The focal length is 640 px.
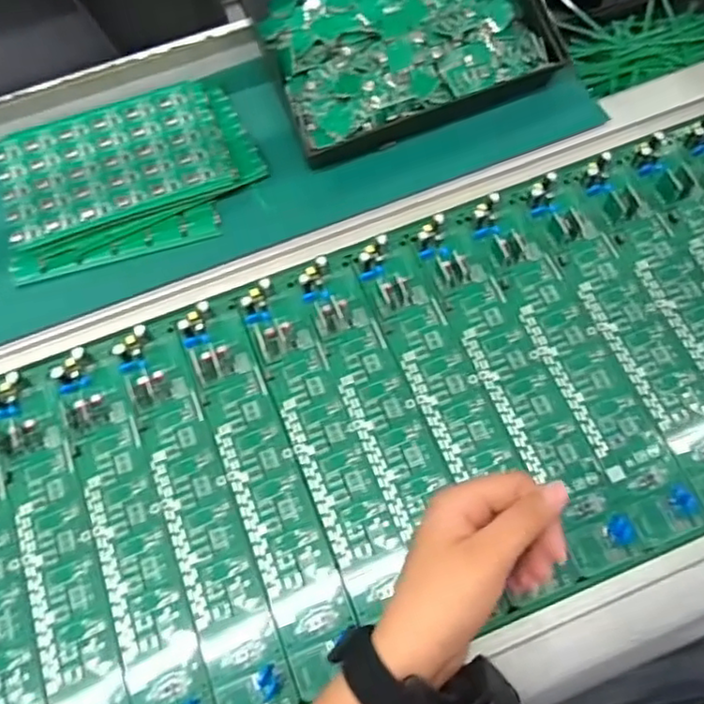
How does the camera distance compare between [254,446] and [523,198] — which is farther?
[523,198]

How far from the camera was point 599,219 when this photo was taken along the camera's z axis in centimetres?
50.5

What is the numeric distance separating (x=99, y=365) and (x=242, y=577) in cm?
18.7

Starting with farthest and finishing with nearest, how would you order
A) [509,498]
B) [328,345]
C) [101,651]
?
[328,345], [101,651], [509,498]

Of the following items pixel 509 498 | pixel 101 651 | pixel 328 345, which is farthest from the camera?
pixel 328 345

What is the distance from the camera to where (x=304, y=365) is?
1.525ft

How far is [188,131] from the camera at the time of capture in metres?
0.517

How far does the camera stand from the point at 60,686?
388 mm

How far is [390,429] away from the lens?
443mm

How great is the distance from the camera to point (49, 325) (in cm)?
49.1

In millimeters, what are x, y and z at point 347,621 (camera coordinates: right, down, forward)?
(-3, 169, 396)

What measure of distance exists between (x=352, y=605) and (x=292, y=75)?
39.7 cm

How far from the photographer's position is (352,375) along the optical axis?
0.460 meters

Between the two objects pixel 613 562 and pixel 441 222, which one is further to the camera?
pixel 441 222

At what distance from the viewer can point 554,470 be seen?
42.9 cm

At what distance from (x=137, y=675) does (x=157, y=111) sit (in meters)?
0.419

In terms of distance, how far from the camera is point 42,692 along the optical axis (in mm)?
387

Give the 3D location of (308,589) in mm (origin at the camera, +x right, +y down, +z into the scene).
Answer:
(-27, 152, 404)

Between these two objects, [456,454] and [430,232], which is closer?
[456,454]

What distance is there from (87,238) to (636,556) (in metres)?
0.450

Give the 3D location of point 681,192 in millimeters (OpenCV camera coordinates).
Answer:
(258, -124, 500)

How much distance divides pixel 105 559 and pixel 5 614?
0.230 ft

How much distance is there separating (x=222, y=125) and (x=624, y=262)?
0.339 meters
